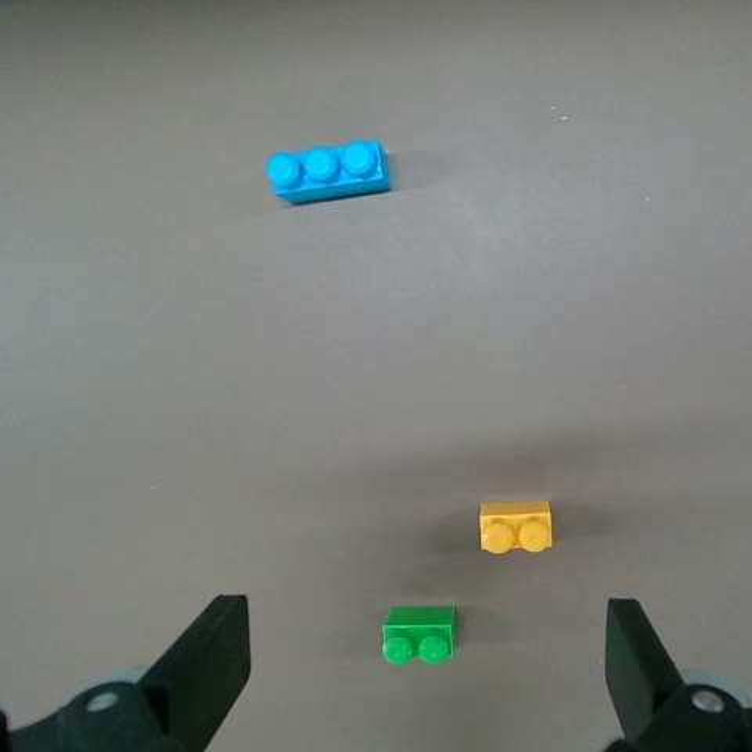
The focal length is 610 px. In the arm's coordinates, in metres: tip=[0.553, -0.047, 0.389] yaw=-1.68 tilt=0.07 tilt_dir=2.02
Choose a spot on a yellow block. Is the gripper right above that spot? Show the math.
Yellow block: pixel (511, 524)
Going straight down, the gripper lands at: (484, 395)
Gap right in the image ≈ 0.023 m
Gap up in the image ≈ -0.109 m
Image right, in the arm's axes = (cos(yaw), sin(yaw)) = (cos(-1.68), sin(-1.68)) = (-0.109, -0.994)
Image up, in the arm's axes = (-sin(yaw), cos(yaw)) = (0.994, -0.109)
Move = gap right × image right + gap up × image up = 0.023 × (-0.109, -0.994) + (-0.109) × (0.994, -0.109) = (-0.111, -0.011) m
Target = tip + move = (0.553, -0.047) + (-0.111, -0.011) = (0.442, -0.058) m
Length of the move = √((-0.111)² + (-0.011)²) = 0.112 m
Lined up (within 0.02 m)? 0.112 ≥ 0.02, so no
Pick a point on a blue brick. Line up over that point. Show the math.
Blue brick: pixel (318, 173)
Going straight down, the gripper lands at: (484, 395)
Gap right in the image ≈ -0.132 m
Gap up in the image ≈ 0.192 m
Image right, in the arm's axes = (cos(yaw), sin(yaw)) = (cos(-1.68), sin(-1.68)) = (-0.109, -0.994)
Image up, in the arm's axes = (-sin(yaw), cos(yaw)) = (0.994, -0.109)
Move = gap right × image right + gap up × image up = -0.132 × (-0.109, -0.994) + 0.192 × (0.994, -0.109) = (0.205, 0.110) m
Target = tip + move = (0.553, -0.047) + (0.205, 0.110) = (0.758, 0.063) m
Length of the move = √(0.205² + 0.110²) = 0.233 m
Lined up before the move (within 0.02 m)? 0.233 ≥ 0.02, so no
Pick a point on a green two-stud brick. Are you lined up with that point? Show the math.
Green two-stud brick: pixel (417, 630)
Going straight down, the gripper lands at: (484, 395)
Gap right in the image ≈ -0.061 m
Gap up in the image ≈ -0.205 m
Image right, in the arm's axes = (cos(yaw), sin(yaw)) = (cos(-1.68), sin(-1.68)) = (-0.109, -0.994)
Image up, in the arm's axes = (-sin(yaw), cos(yaw)) = (0.994, -0.109)
Move = gap right × image right + gap up × image up = -0.061 × (-0.109, -0.994) + (-0.205) × (0.994, -0.109) = (-0.197, 0.083) m
Target = tip + move = (0.553, -0.047) + (-0.197, 0.083) = (0.356, 0.036) m
Length of the move = √((-0.197)² + 0.083²) = 0.214 m
Lined up (within 0.02 m)? 0.214 ≥ 0.02, so no
